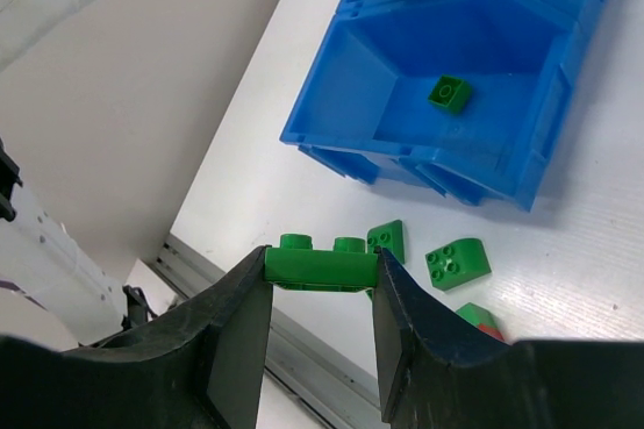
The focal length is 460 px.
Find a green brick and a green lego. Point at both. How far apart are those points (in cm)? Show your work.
Green brick: at (385, 236), depth ≈ 45.5 cm
Green lego: at (458, 263), depth ≈ 38.7 cm
Offset across the image ≈ 5.8 cm
Depth offset = 45.5 - 38.7 = 6.8 cm
Distance = √(offset across the image² + depth offset²) = √(5.8² + 6.8²) = 8.9 cm
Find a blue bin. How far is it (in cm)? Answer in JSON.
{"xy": [460, 13], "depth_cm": 38.3}
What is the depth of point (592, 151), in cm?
36.2
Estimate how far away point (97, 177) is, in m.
0.781
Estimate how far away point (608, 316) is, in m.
0.312
